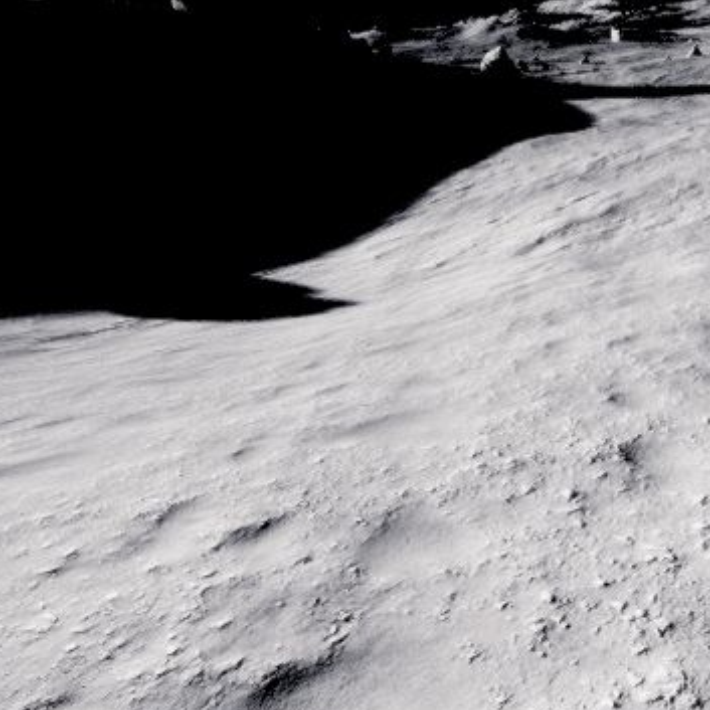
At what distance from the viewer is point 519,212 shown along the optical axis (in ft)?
84.0

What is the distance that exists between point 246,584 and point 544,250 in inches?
629

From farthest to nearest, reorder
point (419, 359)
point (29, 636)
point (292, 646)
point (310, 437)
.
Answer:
1. point (419, 359)
2. point (310, 437)
3. point (29, 636)
4. point (292, 646)

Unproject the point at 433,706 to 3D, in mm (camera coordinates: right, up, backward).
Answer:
(399, -1781, -3074)

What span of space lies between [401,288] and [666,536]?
14911 millimetres

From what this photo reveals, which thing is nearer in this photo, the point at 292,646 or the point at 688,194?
the point at 292,646

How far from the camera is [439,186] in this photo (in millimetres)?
35508

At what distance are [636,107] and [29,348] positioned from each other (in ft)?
167

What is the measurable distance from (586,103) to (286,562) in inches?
2467

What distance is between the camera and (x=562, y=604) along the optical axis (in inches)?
141

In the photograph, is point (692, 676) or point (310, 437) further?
point (310, 437)

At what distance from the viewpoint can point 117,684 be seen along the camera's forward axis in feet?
12.1

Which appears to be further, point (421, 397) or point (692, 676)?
point (421, 397)

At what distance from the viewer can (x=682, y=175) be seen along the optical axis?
22.8m

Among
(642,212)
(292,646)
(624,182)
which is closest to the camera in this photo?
(292,646)

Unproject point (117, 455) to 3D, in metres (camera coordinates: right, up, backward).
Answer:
(-2.77, -1.23, -8.01)

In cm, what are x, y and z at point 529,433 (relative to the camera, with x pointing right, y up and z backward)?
(176, -79, -620)

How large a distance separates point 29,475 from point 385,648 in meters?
5.60

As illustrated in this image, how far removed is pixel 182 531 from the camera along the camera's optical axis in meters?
5.53

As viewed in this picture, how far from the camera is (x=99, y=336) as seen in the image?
18.7 meters

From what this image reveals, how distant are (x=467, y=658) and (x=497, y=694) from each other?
328mm

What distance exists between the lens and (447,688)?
10.4 feet

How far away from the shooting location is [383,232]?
2896cm
